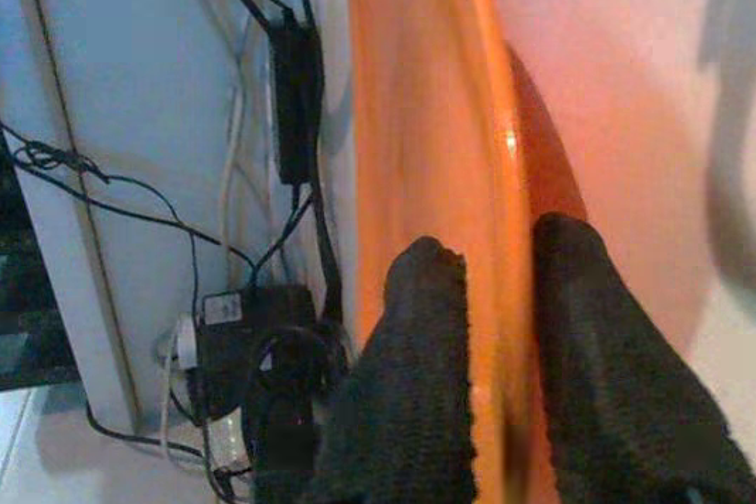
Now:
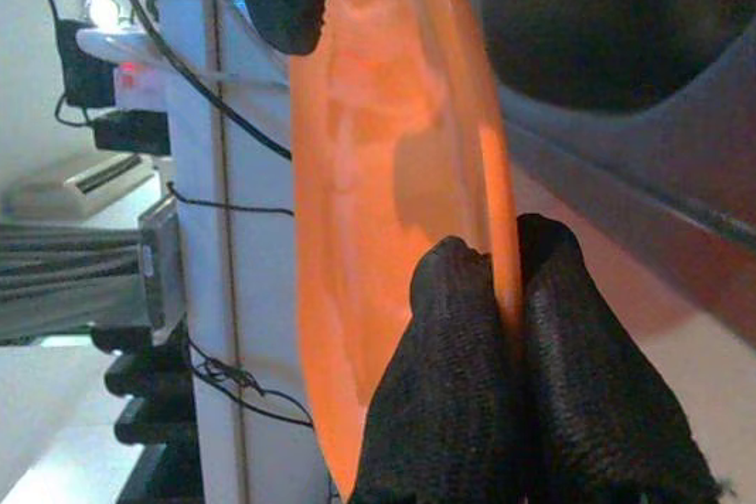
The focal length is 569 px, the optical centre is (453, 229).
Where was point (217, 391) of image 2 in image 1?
[52, 187]
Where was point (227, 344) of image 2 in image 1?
[56, 129]
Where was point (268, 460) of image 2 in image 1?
[130, 264]
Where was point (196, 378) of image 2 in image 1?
[20, 170]
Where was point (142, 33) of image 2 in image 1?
out of view
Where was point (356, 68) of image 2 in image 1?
out of view
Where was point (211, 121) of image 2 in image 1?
out of view
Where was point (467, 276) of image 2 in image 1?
on the gripper
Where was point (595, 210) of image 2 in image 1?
out of view
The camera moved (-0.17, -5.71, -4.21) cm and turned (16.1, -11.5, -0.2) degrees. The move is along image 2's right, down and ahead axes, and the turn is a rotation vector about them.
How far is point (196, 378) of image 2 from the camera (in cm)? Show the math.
In image 1: (20, 170)
Lens distortion: too large to triangulate
Estimated depth ≈ 53.9 cm
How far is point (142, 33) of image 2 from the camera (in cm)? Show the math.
In image 1: out of view, so can't triangulate
Estimated depth ≈ 45.4 cm
